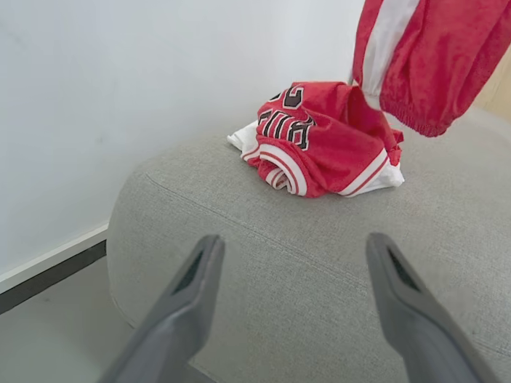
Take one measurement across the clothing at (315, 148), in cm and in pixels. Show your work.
Actual size ~ 12.5 cm
Opposite edges: (314, 82), (316, 196)
Apparent size = sqrt((316 - 314)**2 + (196 - 82)**2) = 114 px
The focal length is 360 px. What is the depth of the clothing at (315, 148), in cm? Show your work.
Distance = focal length * actual size / apparent size = 360 * 12.5 / 114 = 39.5 cm
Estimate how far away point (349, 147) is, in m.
0.38
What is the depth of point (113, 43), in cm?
56.4
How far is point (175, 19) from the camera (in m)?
0.65
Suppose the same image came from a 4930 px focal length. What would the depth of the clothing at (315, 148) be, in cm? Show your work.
Distance = focal length * actual size / apparent size = 4930 * 12.5 / 114 = 540.6 cm
